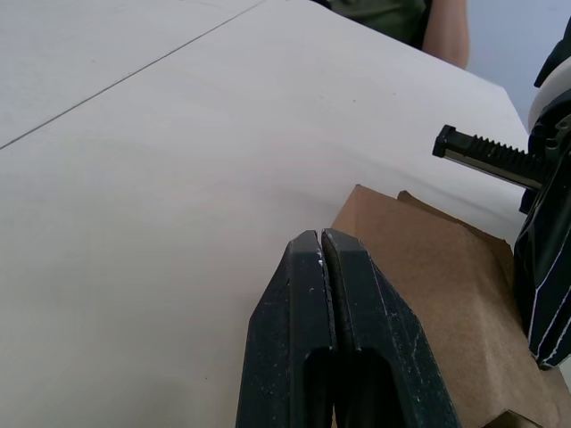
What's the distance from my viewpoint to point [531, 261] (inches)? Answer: roughly 3.8 in
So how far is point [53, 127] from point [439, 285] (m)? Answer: roughly 0.213 m
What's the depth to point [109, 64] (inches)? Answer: roughly 10.0 in
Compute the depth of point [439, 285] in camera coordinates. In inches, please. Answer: roughly 3.9 in
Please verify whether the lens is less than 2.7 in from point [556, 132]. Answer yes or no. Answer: no
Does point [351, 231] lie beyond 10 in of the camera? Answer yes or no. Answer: no
